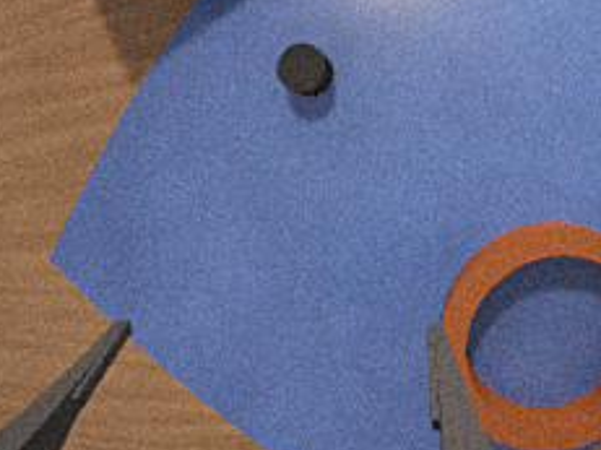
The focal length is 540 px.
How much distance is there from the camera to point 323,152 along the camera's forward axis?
0.234m

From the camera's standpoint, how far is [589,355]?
0.690 feet

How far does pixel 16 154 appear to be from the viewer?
285mm

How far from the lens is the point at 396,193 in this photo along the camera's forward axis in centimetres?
22.7

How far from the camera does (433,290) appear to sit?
22.7 centimetres

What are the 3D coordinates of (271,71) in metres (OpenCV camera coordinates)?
(-0.014, -0.069, 0.237)

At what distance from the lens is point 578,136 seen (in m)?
0.202

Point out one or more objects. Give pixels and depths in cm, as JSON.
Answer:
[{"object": "cap", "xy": [305, 68], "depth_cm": 21.5}]

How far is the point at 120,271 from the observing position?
0.270 meters

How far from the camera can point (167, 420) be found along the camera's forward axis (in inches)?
10.80

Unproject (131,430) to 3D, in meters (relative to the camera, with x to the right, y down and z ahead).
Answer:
(-0.100, 0.115, 0.283)
